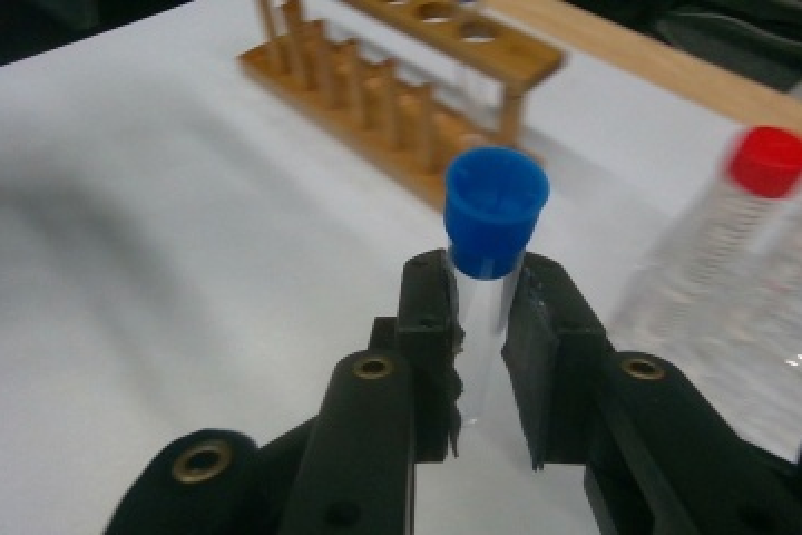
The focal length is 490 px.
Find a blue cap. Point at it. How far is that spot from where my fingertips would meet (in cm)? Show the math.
Where the fingertips would meet: at (469, 295), depth ≈ 11.2 cm
Blue cap: at (495, 181), depth ≈ 6.5 cm
Forward = object depth - fingertip depth = 6.5 - 11.2 = -4.7 cm
Right of the fingertips ≈ 0.0 cm
Down from the fingertips ≈ -1.8 cm
Distance = sqrt(forward^2 + right^2 + down^2) = sqrt((-4.7)^2 + 0.0^2 + (-1.8)^2) = 5.0 cm
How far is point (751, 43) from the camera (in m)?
1.555
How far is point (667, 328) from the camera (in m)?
0.195
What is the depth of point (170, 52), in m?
0.402
